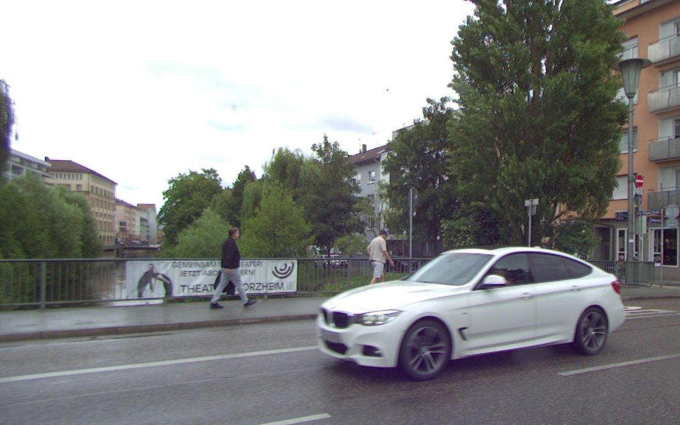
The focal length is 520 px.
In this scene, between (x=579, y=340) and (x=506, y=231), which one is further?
(x=506, y=231)

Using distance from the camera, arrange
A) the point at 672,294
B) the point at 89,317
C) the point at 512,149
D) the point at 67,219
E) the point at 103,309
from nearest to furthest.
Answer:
the point at 89,317 → the point at 103,309 → the point at 672,294 → the point at 512,149 → the point at 67,219

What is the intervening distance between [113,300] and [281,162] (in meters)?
43.3

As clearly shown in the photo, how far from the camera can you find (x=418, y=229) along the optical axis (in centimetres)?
3083

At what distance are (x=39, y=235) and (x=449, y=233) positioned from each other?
163 feet

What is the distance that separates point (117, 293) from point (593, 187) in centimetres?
2035

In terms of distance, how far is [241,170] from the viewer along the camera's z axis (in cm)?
7008

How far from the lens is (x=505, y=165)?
79.5ft

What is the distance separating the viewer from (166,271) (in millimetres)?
12146

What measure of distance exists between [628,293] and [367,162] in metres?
57.0

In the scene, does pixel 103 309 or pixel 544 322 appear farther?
pixel 103 309

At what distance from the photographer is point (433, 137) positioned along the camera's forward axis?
106 ft

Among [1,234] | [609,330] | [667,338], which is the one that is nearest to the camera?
[609,330]

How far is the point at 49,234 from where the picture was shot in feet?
220

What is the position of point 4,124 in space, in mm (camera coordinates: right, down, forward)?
(-19811, -5010, 33029)

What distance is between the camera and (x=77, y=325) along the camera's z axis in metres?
9.23

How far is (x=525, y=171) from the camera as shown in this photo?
75.0 feet

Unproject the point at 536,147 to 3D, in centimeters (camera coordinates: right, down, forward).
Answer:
(937, -296, 2395)

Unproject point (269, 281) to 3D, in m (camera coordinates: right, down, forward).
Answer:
(-1.75, 1.68, 13.18)

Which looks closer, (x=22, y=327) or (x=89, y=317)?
(x=22, y=327)

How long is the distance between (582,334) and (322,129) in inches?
1658

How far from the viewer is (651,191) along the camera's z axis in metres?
30.0

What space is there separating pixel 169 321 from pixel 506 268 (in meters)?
6.35
